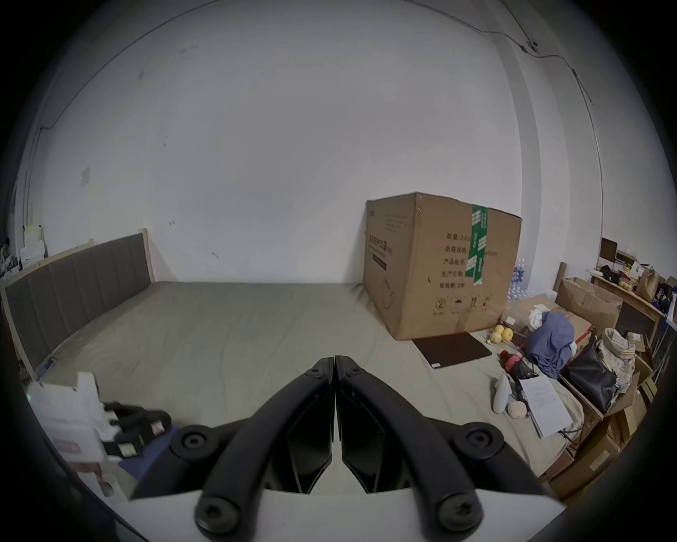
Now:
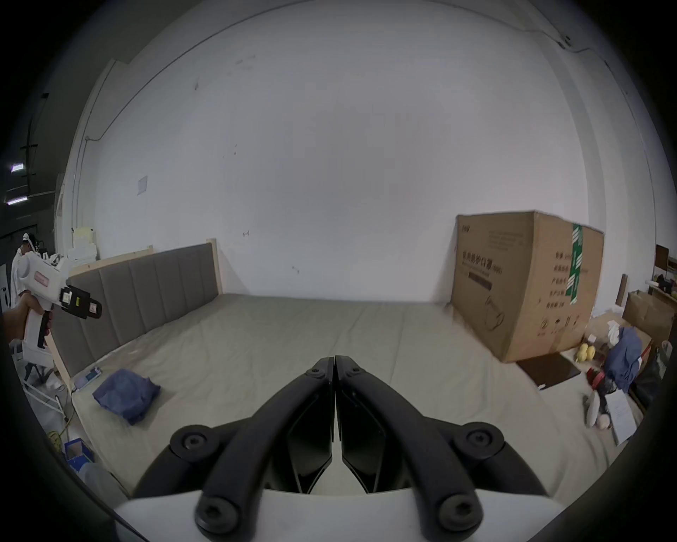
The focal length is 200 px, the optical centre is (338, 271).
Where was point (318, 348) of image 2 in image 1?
[221, 325]
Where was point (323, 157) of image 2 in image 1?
[241, 147]
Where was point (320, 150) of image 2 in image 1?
[239, 141]
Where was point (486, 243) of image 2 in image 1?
[383, 226]
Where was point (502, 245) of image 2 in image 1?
[394, 227]
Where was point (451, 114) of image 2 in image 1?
[372, 104]
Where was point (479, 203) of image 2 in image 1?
[392, 189]
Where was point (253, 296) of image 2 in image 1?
[180, 283]
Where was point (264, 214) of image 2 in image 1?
[187, 203]
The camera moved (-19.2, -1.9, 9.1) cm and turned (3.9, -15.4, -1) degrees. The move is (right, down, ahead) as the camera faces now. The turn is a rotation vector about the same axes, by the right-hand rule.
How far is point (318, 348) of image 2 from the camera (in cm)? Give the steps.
Same point in image 1: (221, 325)
Lens distortion: too large to triangulate
Estimated depth ≈ 66.0 cm
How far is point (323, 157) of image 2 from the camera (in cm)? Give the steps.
Same point in image 1: (241, 147)
Lens distortion: too large to triangulate
Estimated depth ≈ 99.0 cm
